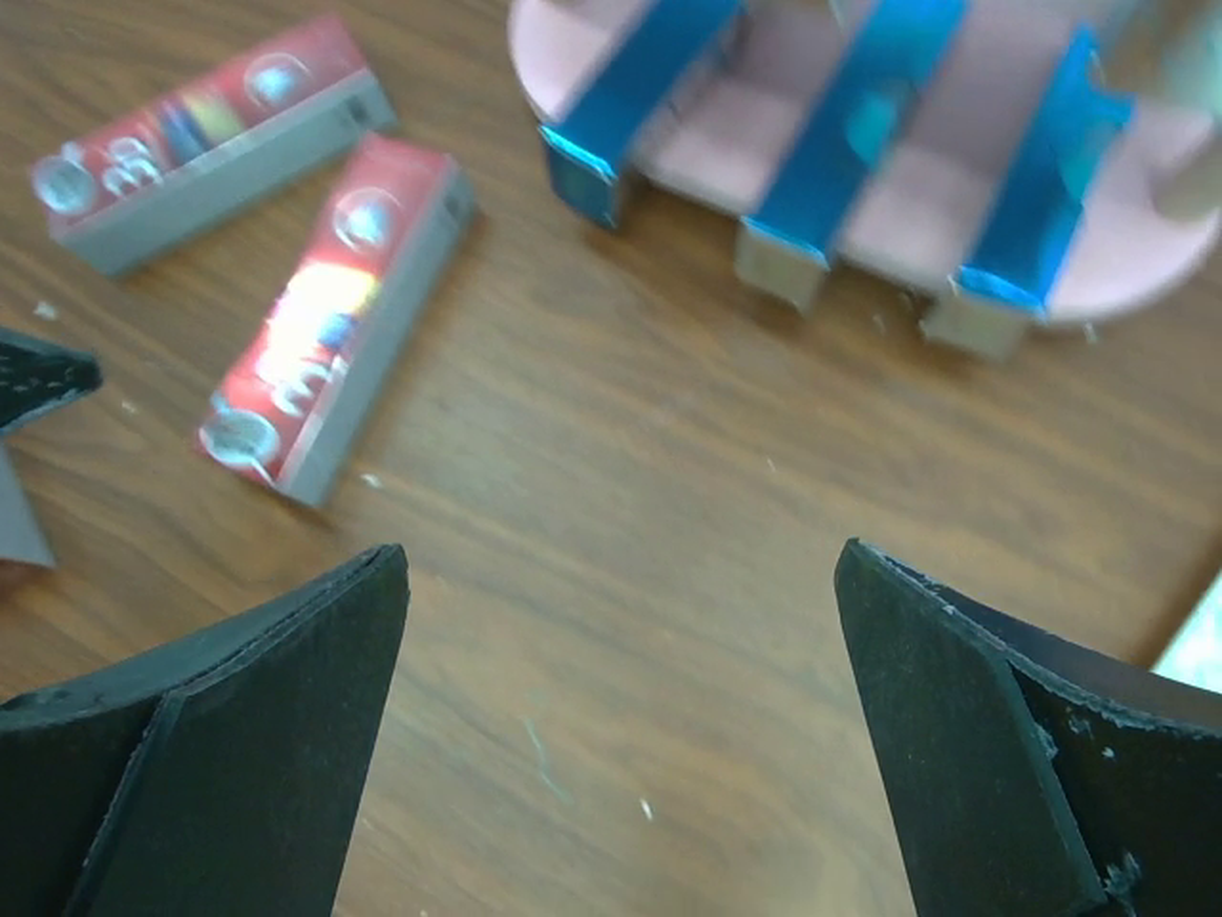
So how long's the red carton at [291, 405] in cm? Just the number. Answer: 19.2
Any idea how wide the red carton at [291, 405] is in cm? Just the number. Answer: 6.2
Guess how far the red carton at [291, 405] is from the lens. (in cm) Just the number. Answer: 36.4
